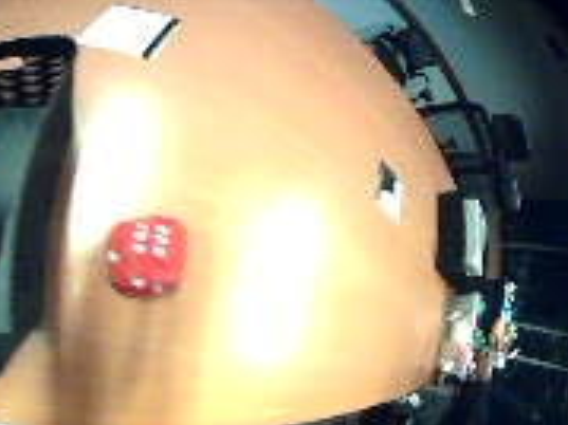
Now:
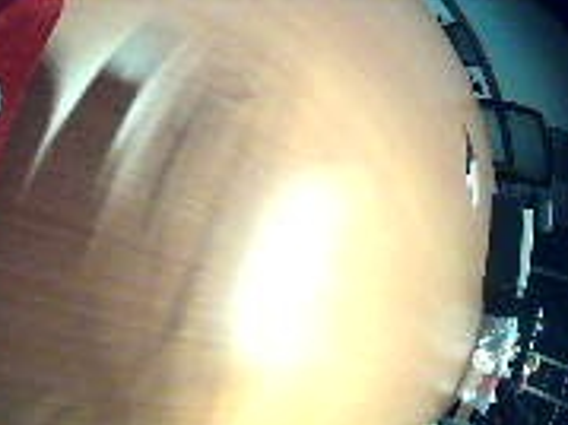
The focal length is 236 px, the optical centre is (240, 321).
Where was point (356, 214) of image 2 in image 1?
[272, 260]
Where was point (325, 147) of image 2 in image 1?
[256, 242]
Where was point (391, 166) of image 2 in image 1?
[290, 234]
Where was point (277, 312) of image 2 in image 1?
[246, 296]
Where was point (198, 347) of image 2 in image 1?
[224, 306]
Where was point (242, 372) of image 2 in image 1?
[238, 314]
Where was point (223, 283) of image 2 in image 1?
[229, 289]
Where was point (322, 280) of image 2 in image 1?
[260, 285]
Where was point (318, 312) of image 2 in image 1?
[261, 295]
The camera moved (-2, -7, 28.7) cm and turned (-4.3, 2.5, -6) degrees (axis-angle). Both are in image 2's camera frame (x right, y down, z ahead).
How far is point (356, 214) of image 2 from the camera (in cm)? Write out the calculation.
Match in image 1: (272, 260)
Lens distortion: too large to triangulate
Depth by eye ≈ 13.3 cm
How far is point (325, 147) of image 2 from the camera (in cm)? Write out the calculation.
Match in image 1: (256, 242)
Lens distortion: too large to triangulate
Depth by eye ≈ 10.7 cm
